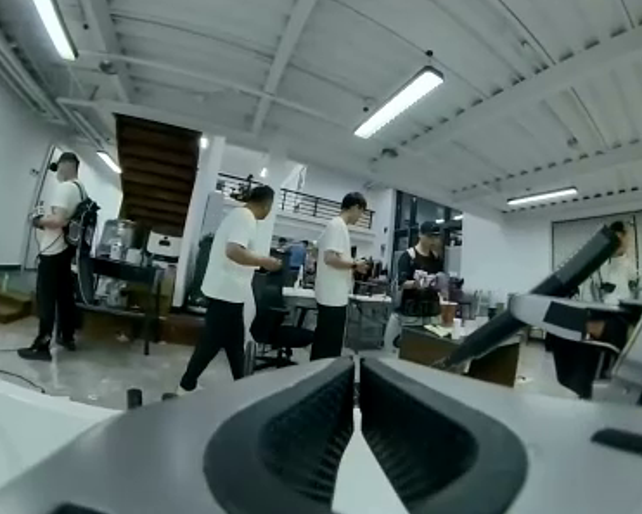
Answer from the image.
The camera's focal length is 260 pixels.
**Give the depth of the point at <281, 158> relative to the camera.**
3.5 meters.

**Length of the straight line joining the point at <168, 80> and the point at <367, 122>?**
2.4 meters.

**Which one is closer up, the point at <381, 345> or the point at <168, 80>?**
The point at <168, 80>.

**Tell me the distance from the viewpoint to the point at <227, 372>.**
2.5 meters.

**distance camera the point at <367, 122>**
2.4 meters.

